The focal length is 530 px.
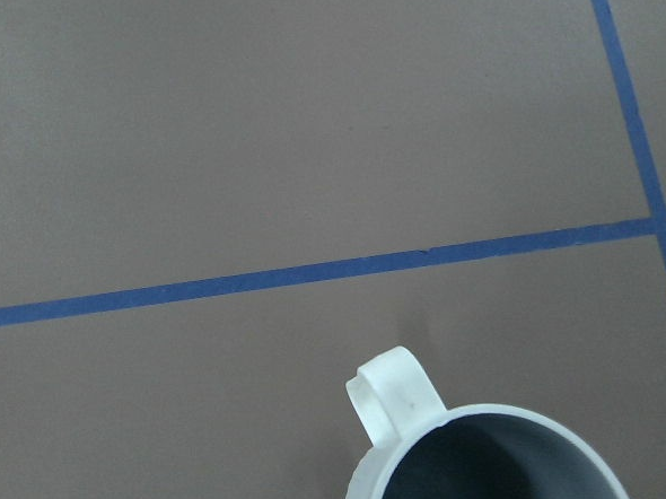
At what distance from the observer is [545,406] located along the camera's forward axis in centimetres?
27.3

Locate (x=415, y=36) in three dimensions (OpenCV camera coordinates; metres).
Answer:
(0.051, -0.130, 0.323)

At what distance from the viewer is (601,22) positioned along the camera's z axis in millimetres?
324

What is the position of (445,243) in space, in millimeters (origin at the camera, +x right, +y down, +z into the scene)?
(63, -3, 294)

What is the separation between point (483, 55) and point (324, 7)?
10.2 cm

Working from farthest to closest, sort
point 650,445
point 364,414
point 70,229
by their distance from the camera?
point 70,229 → point 650,445 → point 364,414

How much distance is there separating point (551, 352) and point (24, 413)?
283 millimetres

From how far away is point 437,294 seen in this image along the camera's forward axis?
0.29 m

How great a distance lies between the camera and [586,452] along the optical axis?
189mm

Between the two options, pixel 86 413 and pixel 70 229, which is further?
pixel 70 229

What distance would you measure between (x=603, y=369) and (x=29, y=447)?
305 mm

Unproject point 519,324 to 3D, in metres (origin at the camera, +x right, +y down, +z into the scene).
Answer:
(0.101, 0.041, 0.283)

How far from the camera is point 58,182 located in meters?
0.31

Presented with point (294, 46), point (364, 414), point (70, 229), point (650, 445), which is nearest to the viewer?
point (364, 414)

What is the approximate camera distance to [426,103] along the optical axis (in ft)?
1.03

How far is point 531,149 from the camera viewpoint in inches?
12.04

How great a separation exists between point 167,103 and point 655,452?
33.1 centimetres

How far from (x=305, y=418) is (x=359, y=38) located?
225 mm

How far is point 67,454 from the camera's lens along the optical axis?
27.2 centimetres

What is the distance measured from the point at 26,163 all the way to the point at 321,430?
0.23m

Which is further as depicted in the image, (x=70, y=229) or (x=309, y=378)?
(x=70, y=229)

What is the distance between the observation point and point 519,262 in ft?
0.95
